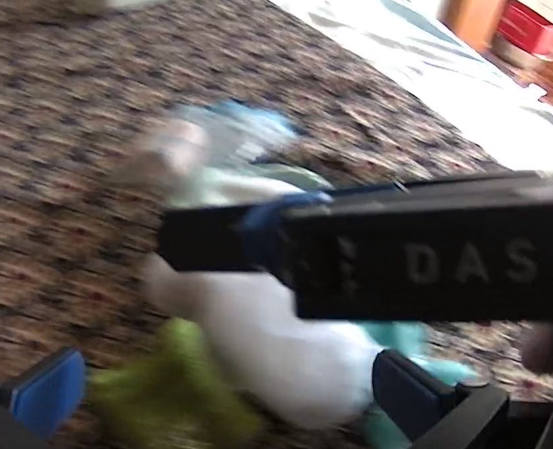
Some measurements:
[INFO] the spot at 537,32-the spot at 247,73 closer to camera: spot at 247,73
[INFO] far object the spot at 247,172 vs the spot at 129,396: spot at 247,172
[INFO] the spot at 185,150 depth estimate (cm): 33
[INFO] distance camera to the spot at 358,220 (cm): 8
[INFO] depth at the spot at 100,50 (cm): 47
